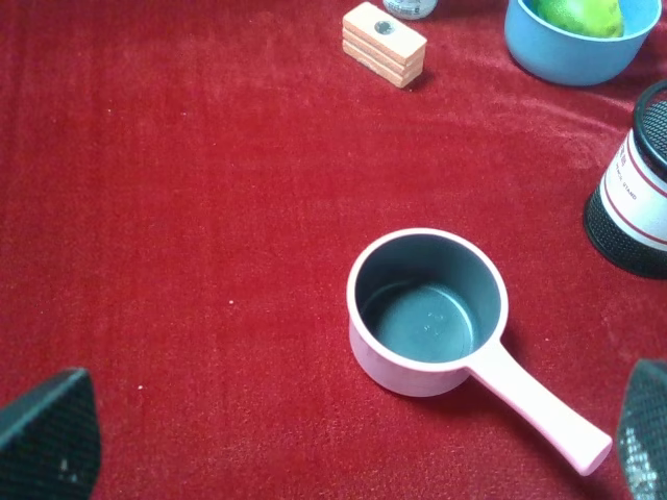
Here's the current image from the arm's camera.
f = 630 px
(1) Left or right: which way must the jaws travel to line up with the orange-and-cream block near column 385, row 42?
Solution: I'm going with right.
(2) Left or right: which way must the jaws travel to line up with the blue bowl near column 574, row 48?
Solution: I'm going with right.
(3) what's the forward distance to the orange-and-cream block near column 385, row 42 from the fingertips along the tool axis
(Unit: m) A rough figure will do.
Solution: The orange-and-cream block near column 385, row 42: 0.41 m.
